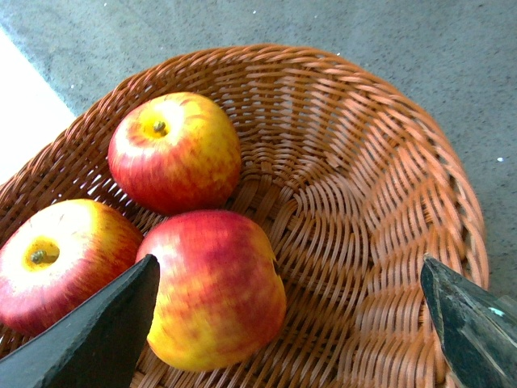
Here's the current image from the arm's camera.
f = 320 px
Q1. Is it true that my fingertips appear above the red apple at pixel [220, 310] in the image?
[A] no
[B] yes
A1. B

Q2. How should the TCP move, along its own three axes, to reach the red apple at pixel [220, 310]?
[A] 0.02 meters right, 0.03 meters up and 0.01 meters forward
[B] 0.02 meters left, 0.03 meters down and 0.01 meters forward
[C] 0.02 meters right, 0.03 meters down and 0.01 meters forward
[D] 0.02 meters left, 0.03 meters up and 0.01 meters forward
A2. B

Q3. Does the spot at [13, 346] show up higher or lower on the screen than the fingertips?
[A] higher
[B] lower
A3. B

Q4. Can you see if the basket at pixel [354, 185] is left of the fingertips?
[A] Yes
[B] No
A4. B

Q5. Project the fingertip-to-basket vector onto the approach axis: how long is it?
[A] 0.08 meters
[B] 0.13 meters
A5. B

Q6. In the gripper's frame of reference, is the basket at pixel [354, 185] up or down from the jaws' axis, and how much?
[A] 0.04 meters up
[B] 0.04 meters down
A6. B

